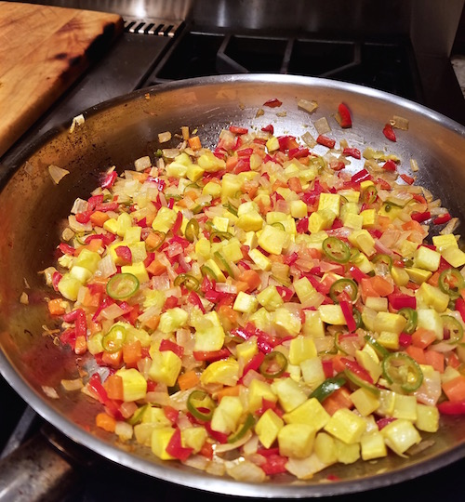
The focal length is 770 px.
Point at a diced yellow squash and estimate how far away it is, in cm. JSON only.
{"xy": [309, 415], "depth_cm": 31.1}
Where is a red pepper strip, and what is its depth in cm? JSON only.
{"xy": [211, 355], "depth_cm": 34.2}
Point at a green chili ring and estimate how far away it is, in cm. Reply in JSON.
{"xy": [402, 371], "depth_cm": 33.1}
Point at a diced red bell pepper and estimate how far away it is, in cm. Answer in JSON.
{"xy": [178, 447], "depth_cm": 30.2}
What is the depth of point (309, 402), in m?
0.314
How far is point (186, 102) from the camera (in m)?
0.458
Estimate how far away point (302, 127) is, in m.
0.467
